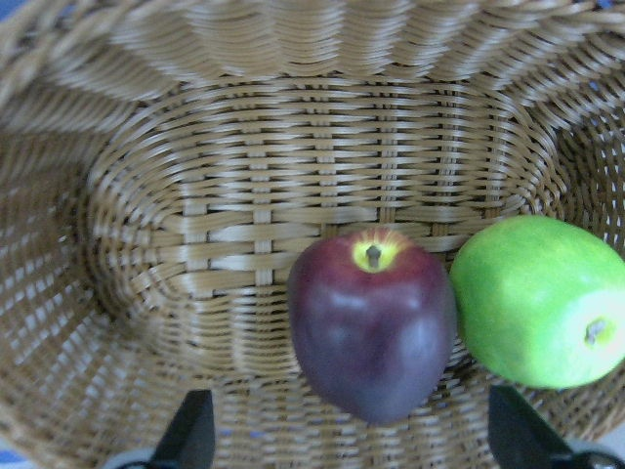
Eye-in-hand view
**Seen from the camera, is the motion left or right when the hand shifts sideways from where the green apple located at [543, 297] is to where the maroon apple located at [370, 327] is?**
left

**Cutting the photo along a vertical line between the maroon apple located at [370, 327] and the green apple located at [543, 297], which half, left or right, would the green apple located at [543, 297] end up in?**
right

